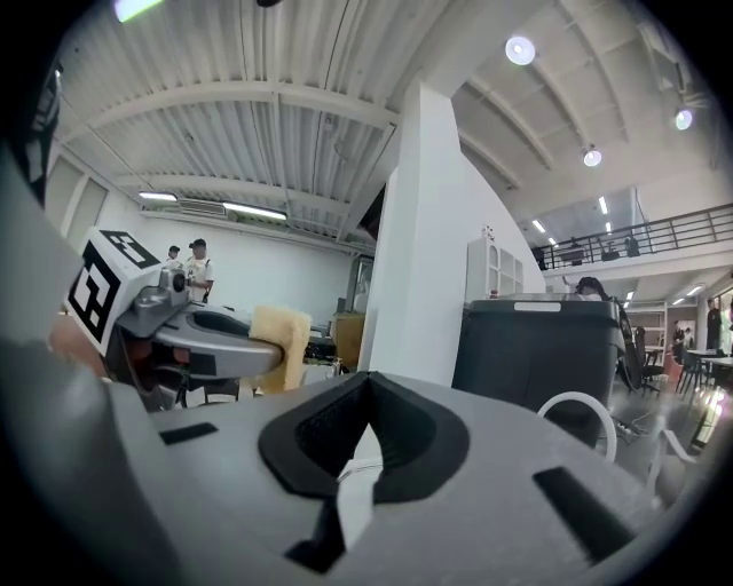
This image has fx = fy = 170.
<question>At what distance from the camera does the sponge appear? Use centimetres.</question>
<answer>Approx. 13.5 cm</answer>
